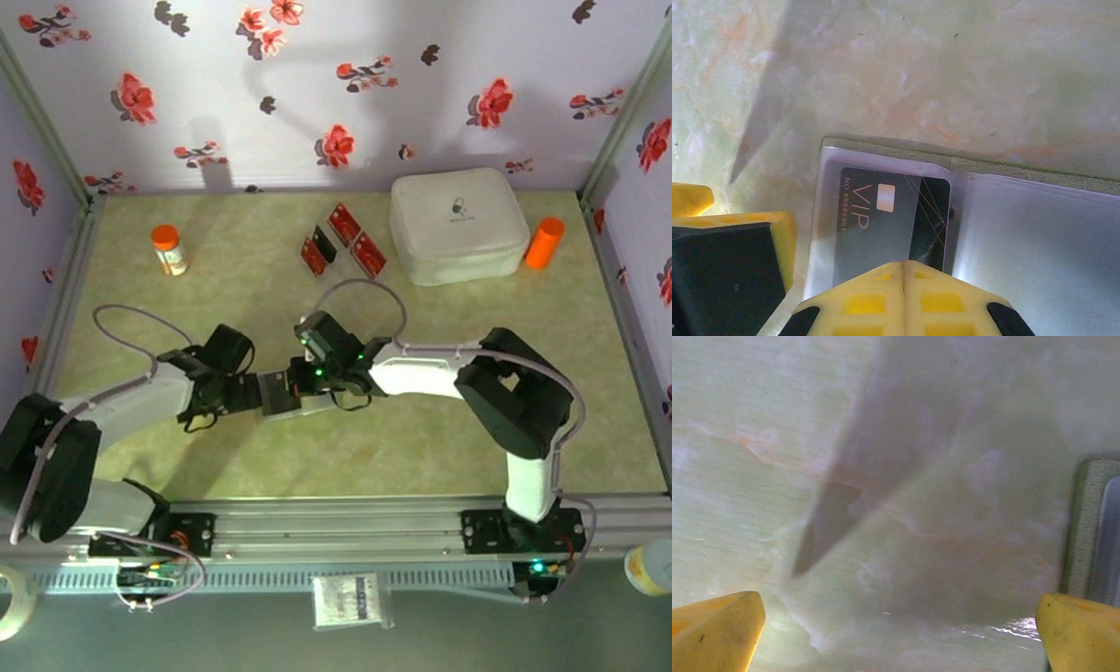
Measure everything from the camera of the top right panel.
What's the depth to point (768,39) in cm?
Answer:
17.6 centimetres
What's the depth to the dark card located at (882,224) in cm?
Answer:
12.9 centimetres
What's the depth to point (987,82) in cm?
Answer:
10.5 centimetres
